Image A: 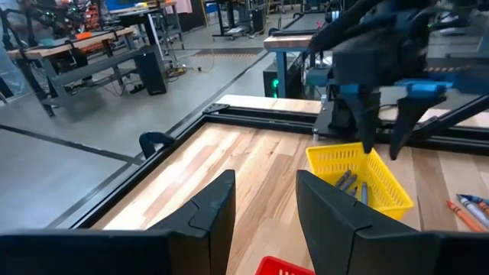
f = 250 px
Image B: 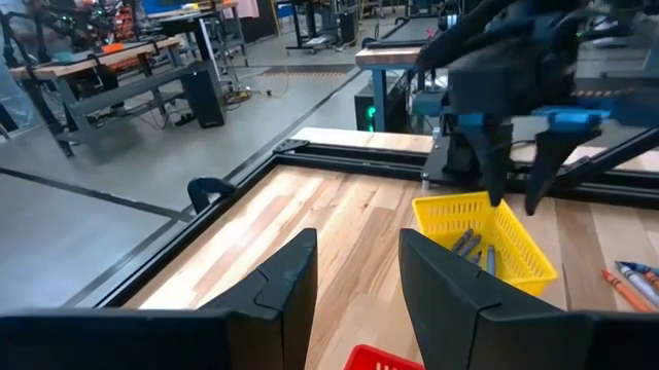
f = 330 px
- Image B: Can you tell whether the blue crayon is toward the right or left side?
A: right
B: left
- A
